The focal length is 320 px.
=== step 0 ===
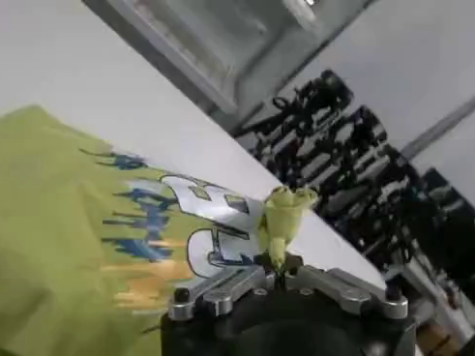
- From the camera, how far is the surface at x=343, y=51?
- 1.55 metres.
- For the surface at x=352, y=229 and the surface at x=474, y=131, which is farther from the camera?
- The surface at x=474, y=131.
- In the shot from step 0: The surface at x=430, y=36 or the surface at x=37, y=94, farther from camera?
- The surface at x=430, y=36.
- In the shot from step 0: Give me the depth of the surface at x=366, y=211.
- 1.49 metres.
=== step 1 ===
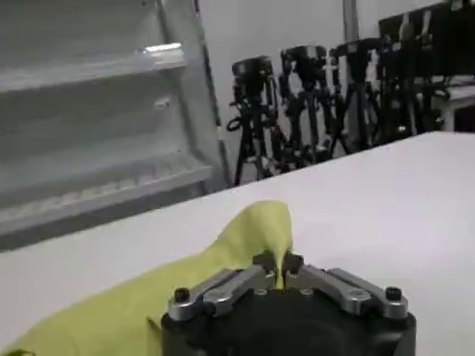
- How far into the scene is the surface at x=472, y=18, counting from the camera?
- 1.39 metres.
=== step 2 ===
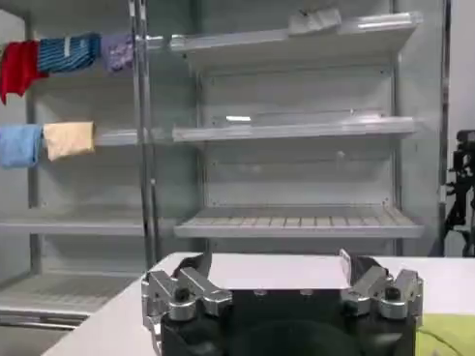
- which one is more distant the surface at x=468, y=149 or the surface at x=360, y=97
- The surface at x=360, y=97.
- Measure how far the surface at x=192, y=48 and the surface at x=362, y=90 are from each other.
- 0.77 metres.
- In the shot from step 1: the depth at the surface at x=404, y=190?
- 0.46 metres.
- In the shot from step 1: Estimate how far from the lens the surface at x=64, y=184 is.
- 1.17 metres.
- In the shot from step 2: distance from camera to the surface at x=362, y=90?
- 1.43 metres.
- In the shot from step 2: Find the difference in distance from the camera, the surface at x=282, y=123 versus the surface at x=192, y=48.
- 0.29 metres.
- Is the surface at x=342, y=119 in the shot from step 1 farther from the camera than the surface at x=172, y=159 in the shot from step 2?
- Yes.
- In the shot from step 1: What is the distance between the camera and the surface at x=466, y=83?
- 1.60 metres.
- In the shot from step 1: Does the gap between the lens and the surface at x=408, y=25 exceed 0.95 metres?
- Yes.
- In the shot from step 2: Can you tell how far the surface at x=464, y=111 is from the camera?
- 1.49 metres.
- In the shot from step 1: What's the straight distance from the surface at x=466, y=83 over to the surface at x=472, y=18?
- 0.34 metres.
